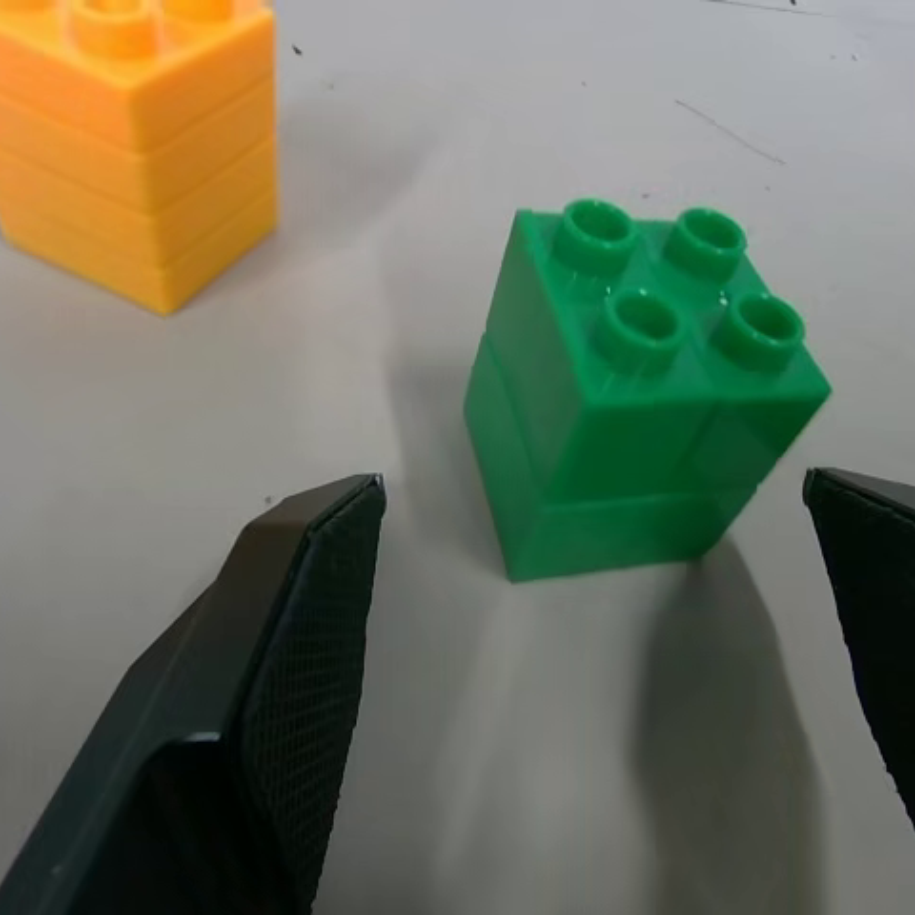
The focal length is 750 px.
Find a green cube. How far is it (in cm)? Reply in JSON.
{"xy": [635, 393], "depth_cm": 7.8}
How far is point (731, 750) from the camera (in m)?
0.094
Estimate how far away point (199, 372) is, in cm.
11.3
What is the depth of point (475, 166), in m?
0.161
